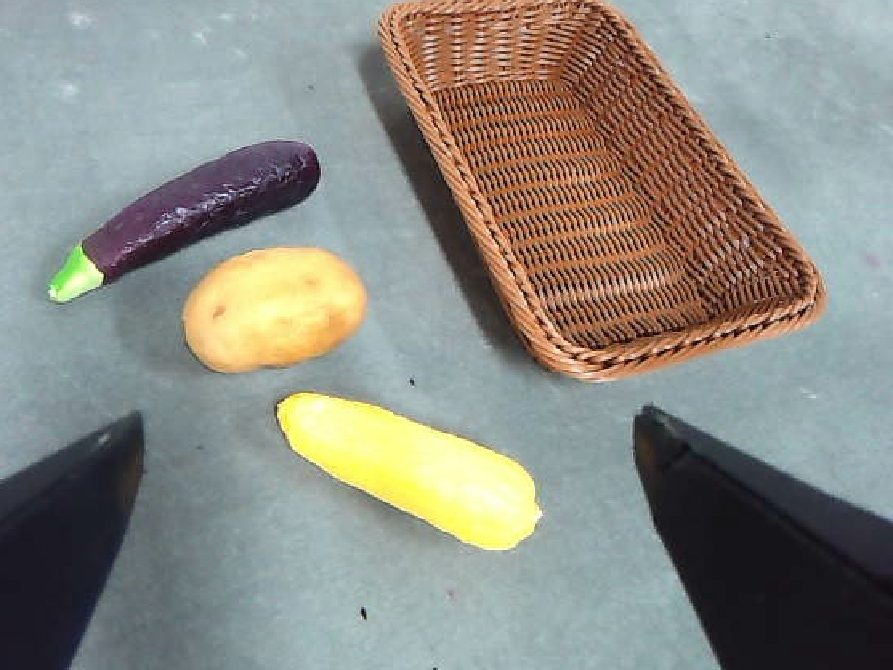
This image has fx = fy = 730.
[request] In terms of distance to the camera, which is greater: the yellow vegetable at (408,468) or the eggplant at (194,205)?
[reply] The eggplant
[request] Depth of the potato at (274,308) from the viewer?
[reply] 35.9 centimetres
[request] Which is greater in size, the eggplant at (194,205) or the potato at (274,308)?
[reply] The eggplant
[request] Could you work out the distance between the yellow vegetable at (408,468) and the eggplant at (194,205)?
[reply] 19.0 centimetres
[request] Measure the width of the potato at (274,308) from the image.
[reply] 6.1 centimetres
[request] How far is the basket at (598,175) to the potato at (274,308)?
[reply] 28.0 centimetres
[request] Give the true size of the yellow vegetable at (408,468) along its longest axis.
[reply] 13.7 centimetres
